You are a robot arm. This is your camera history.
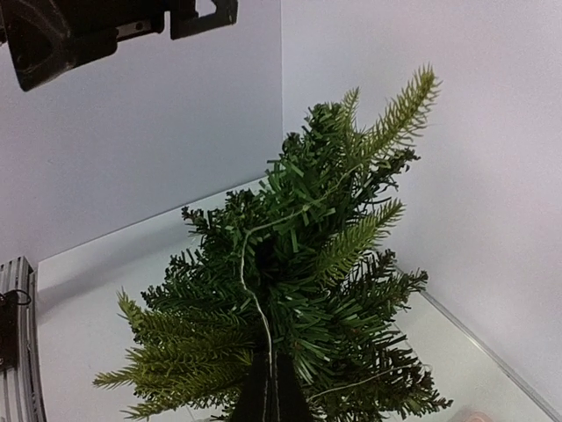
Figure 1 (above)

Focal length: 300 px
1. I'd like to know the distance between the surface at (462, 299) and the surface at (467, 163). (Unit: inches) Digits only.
9.8
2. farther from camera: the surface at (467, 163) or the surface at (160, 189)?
surface at (160, 189)
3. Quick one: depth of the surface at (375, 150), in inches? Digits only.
5.5
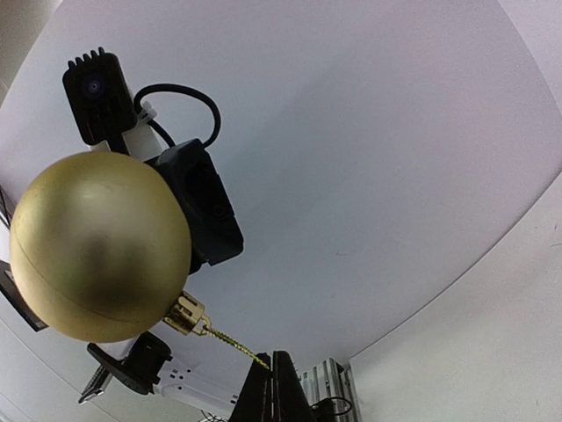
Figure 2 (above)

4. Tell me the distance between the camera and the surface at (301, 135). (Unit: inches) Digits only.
18.5
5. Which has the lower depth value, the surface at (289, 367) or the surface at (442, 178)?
surface at (289, 367)
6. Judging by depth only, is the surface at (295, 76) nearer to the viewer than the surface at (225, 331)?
Yes
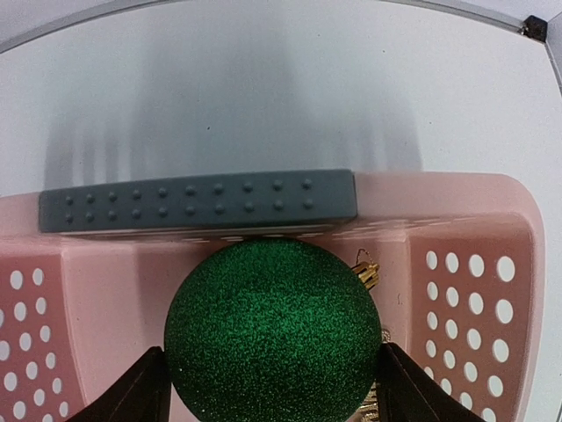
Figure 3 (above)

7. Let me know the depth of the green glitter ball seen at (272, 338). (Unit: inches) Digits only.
3.2
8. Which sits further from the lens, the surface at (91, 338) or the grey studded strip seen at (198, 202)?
surface at (91, 338)
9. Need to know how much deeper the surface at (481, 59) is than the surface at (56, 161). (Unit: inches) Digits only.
0.9
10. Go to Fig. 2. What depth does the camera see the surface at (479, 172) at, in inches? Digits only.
18.6
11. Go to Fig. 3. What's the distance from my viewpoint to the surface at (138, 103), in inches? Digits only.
5.8
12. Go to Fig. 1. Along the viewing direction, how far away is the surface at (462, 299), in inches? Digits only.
18.2
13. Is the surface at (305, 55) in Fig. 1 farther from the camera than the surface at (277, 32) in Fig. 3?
Yes
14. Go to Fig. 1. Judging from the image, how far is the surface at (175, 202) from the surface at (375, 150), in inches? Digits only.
26.2
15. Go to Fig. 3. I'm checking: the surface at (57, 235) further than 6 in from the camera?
No
